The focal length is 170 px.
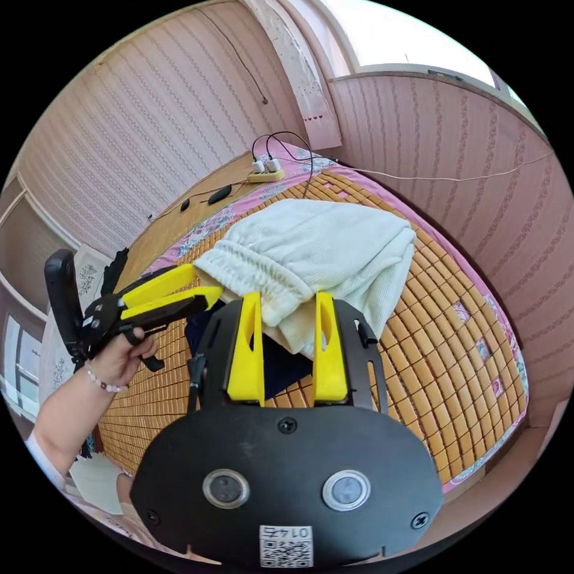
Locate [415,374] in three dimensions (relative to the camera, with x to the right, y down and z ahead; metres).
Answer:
(0.170, 0.114, 0.166)

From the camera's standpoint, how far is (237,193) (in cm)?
64.9

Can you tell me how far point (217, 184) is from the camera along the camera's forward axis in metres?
0.843

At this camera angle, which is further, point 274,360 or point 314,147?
point 314,147

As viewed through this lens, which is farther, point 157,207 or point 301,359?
point 157,207

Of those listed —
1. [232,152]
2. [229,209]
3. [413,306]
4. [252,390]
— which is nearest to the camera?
[252,390]

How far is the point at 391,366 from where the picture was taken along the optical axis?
0.608ft

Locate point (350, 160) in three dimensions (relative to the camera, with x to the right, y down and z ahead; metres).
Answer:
(0.508, -1.022, 1.086)

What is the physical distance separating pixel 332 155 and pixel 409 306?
1.639 metres

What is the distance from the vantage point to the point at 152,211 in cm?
117.1

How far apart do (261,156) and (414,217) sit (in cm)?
95.5

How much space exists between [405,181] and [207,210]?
1080 mm

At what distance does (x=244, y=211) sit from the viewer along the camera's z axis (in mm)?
536

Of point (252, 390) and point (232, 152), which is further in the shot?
point (232, 152)

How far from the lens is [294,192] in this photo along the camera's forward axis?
1.554ft

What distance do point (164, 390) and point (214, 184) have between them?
1065 millimetres

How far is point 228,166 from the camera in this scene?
102.3 cm

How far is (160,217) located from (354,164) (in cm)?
163.5

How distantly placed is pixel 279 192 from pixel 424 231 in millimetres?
443

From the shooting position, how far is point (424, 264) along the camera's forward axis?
22.9cm

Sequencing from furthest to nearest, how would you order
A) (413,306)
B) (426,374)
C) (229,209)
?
(229,209) → (413,306) → (426,374)

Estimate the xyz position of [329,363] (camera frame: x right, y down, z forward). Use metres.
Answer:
(0.019, 0.034, 0.069)

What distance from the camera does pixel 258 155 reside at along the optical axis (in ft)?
2.860
